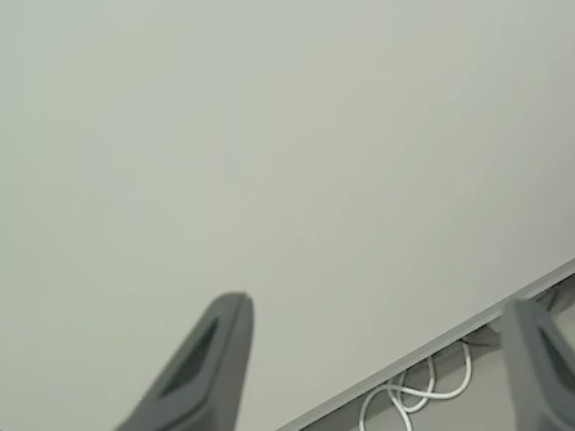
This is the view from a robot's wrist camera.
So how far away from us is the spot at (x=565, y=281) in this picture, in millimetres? about 864 millimetres
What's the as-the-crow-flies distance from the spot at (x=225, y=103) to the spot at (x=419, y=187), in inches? about 9.5 inches
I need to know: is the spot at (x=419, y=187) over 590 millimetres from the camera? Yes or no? yes
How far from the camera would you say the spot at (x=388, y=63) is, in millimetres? about 689 millimetres
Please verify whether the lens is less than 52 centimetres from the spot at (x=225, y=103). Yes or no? no
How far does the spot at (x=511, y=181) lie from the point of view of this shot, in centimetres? about 72.9 centimetres
